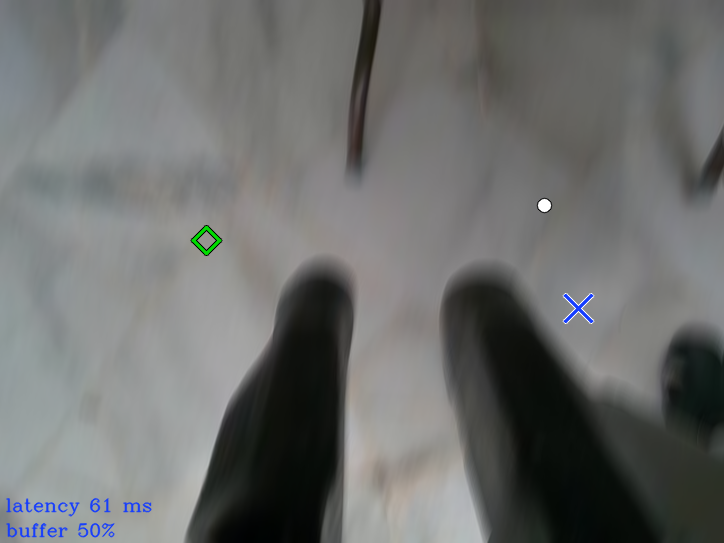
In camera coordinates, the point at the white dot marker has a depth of 626 millimeters.
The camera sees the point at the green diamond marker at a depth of 687 millimeters.
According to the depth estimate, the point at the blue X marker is 616 millimeters from the camera.
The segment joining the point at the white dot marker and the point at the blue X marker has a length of 143 millimeters.
